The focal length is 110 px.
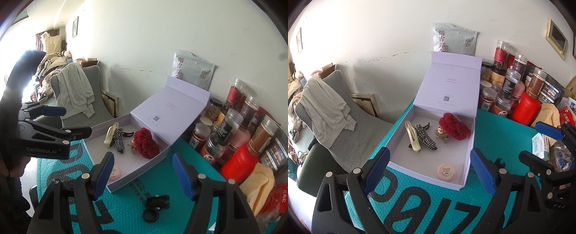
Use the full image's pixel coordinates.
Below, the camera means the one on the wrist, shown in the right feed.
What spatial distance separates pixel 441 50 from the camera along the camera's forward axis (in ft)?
1.45

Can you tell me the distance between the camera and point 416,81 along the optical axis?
0.63 m

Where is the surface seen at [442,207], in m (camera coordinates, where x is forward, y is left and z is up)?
(0.211, -0.033, -0.236)

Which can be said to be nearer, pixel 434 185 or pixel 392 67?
pixel 434 185

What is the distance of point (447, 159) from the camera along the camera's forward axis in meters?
0.31

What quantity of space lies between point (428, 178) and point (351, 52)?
87.3cm

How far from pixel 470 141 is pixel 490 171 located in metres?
0.28

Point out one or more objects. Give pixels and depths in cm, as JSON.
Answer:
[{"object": "box", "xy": [465, 177], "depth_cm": 22.4}, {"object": "red scrunchie", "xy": [454, 129], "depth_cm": 31.1}]

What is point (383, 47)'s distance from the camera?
50.9cm

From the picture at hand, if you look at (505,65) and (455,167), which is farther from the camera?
(505,65)

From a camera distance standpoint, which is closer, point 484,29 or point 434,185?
point 434,185

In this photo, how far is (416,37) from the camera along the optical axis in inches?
17.71

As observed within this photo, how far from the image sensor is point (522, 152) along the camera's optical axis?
0.306ft

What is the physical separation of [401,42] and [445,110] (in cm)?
43.1

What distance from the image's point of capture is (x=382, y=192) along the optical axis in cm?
23.5

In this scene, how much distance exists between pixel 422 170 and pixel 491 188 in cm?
26.2

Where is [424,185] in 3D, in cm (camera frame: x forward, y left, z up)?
(26.0, 1.4, -19.0)

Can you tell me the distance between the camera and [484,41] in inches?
15.19
